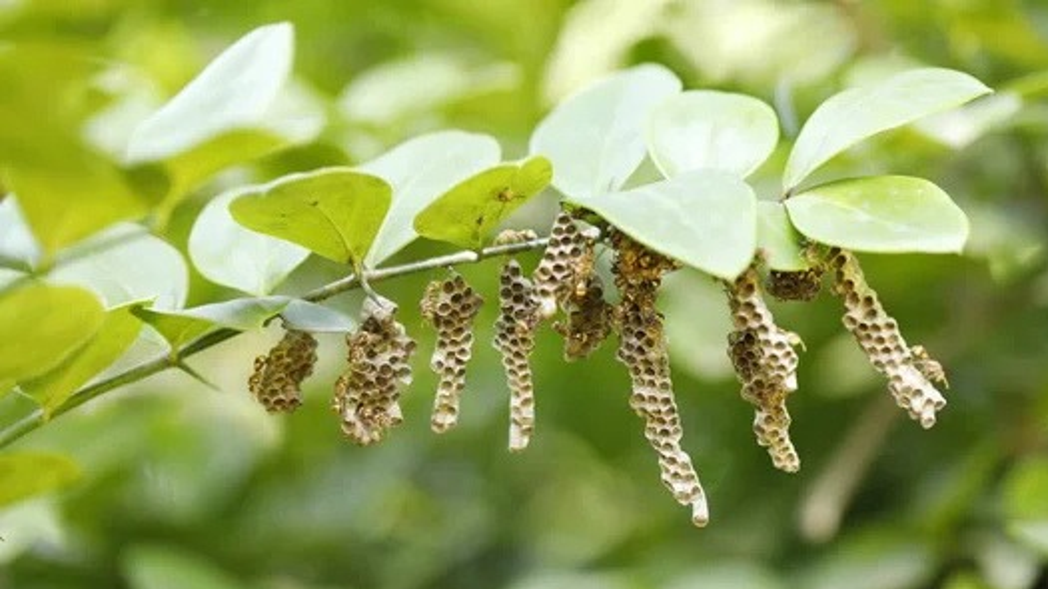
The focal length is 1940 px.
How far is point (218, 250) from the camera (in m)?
0.546
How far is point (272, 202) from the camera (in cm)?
46.8
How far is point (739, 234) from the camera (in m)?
0.439
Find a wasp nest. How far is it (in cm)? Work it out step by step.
Position in the image: (653, 368)
Edges: (621, 234), (695, 524)
Span in the image = sqrt((695 - 621)**2 + (524 - 234)**2) = 299 px
Actual span ~ 7.6 cm
Depth = focal length * actual span / span in the image = 1940 * 7.6 / 299 = 49.3 cm
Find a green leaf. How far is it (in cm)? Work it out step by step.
Position in the image: (875, 114)
Edges: (787, 162), (967, 74)
Span in the image = sqrt((967 - 787)**2 + (162 - 74)**2) = 200 px
Actual span ~ 5.1 cm
Depth = focal length * actual span / span in the image = 1940 * 5.1 / 200 = 49.5 cm
